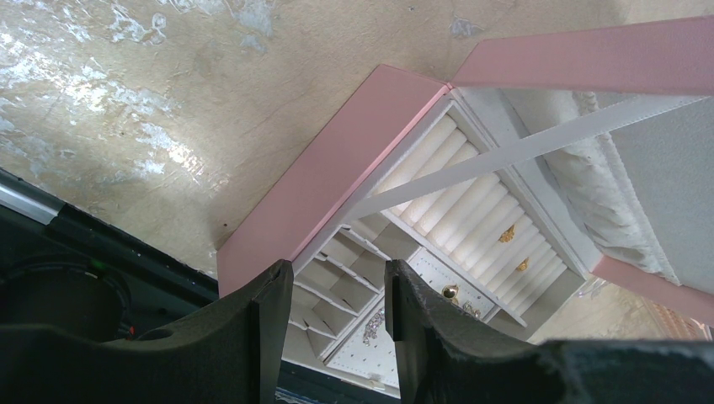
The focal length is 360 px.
> What's the distance between point <610, 273> and point <133, 162>? Measure in cm.
approx. 35.0 cm
> Point <635, 231> or point <499, 36>: which one is farther away from the camera?
point <499, 36>
> I need to know: is point <610, 273> nearer the camera than point <214, 70> is?
no
> distance camera point <45, 203>
Measure in cm.
approx. 19.7 cm
> Estimate the distance from the camera to point <330, 371>. Measure in cm.
approx. 22.9 cm
> How much distance lies between point <499, 36> and point <214, 70>, point to point? Measure in cm.
approx. 19.5 cm
> What distance separates point <133, 162> from the camera? Measure in cm.
approx. 20.6 cm
